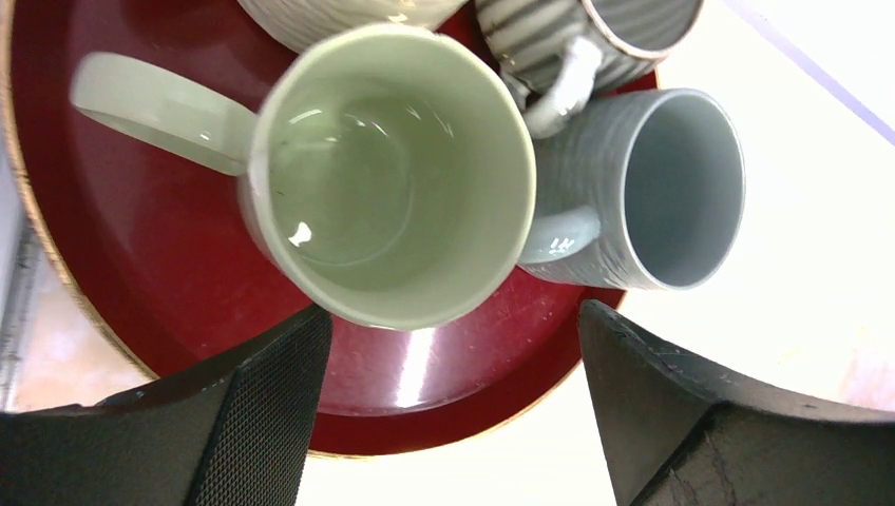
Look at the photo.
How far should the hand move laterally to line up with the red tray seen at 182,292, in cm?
10.9 centimetres left.
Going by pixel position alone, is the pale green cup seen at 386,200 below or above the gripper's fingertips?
Above.
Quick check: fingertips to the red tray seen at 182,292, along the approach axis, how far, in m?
0.023 metres.
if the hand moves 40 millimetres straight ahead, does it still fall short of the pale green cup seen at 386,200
Yes.
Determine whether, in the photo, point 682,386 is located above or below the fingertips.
Below.
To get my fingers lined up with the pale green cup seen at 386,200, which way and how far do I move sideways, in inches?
1.2 inches left.
